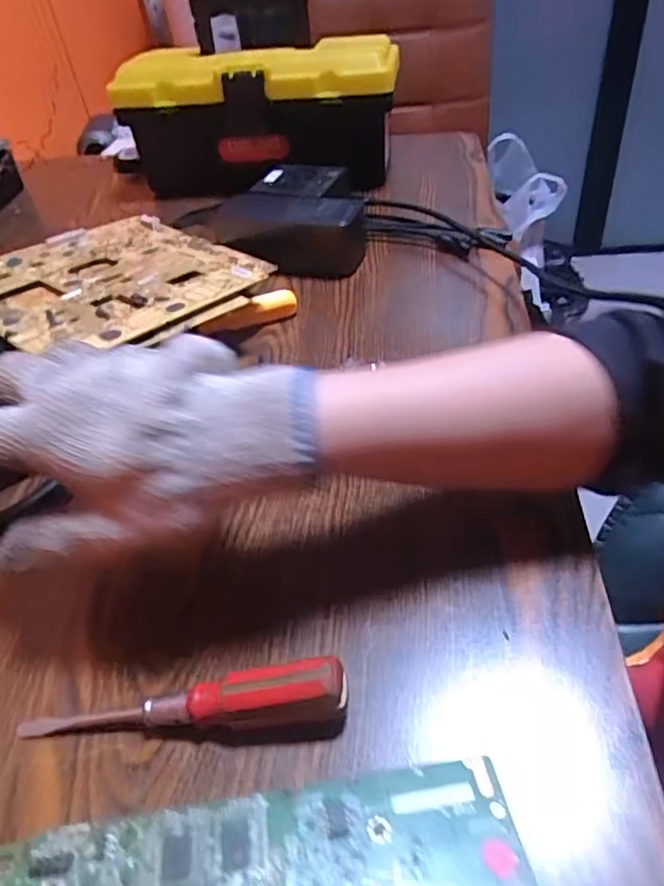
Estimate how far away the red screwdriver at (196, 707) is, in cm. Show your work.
Edges: (18, 728), (346, 687)
Actual size parallel to the image plane ≈ 13.7 cm
Size in the image = √((346 - 18)² + (728 - 687)²) = 331 px
Focal length ≈ 610 px
Distance from the camera = focal length × actual size / size in the image = 610 × 13.7 / 331 = 25.2 cm
